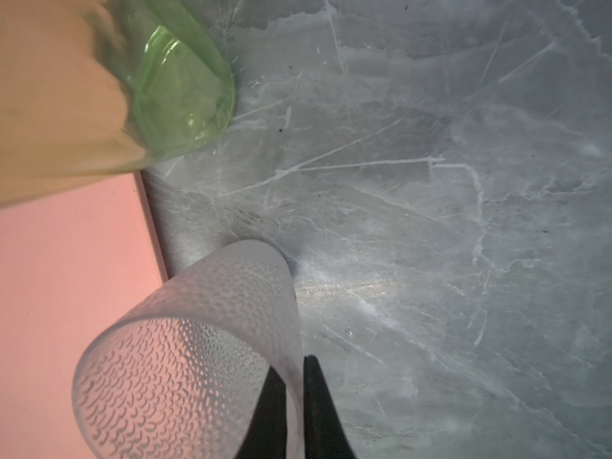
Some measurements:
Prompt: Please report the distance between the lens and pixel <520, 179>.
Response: 0.155 metres.

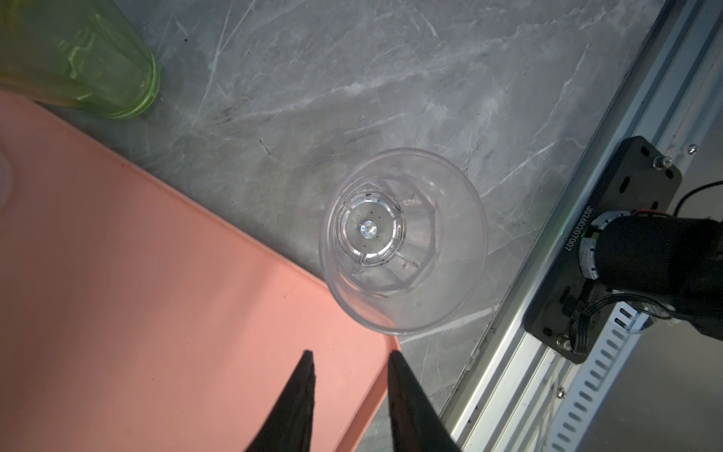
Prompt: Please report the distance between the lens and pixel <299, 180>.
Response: 0.199 metres.

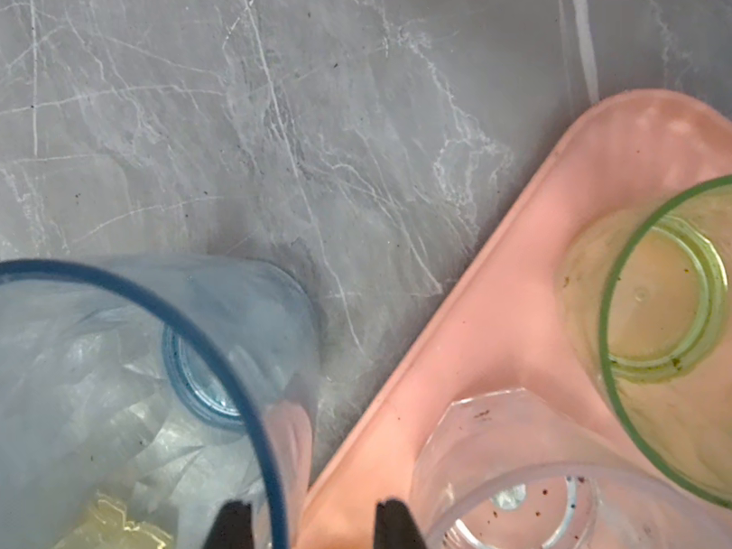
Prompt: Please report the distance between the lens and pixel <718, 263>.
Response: 0.217 metres.

